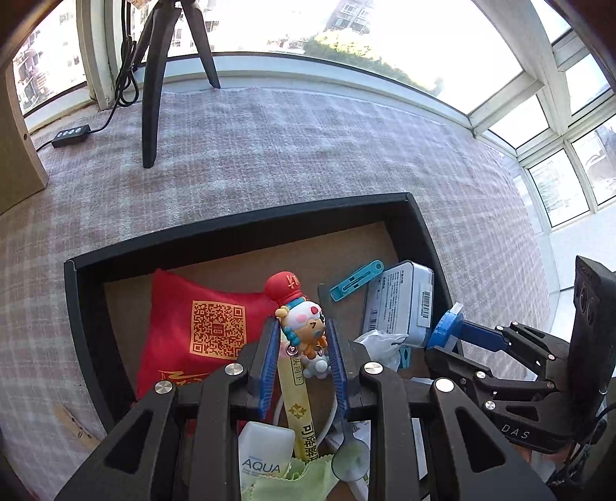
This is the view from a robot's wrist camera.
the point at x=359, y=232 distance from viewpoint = 242 millimeters
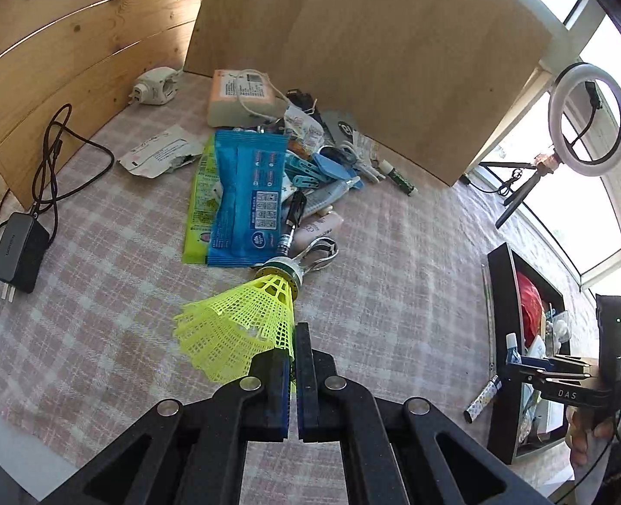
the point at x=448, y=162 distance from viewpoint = 420 millimeters
